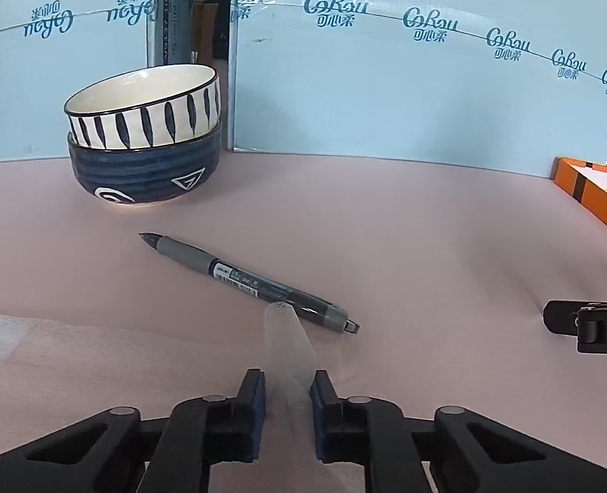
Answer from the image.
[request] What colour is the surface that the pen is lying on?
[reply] The surface is a pale pink.
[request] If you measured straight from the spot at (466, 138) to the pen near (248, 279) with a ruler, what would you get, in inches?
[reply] 12.1
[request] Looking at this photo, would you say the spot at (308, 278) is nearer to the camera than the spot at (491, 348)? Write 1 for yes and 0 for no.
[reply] 0
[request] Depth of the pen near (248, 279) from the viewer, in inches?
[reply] 8.5
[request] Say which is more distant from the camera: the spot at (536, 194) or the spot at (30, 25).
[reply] spot at (536, 194)
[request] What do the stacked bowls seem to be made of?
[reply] Glazed ceramic
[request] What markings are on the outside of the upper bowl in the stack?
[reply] It has a row of dark vertical, leaf-shaped strokes on a white background.
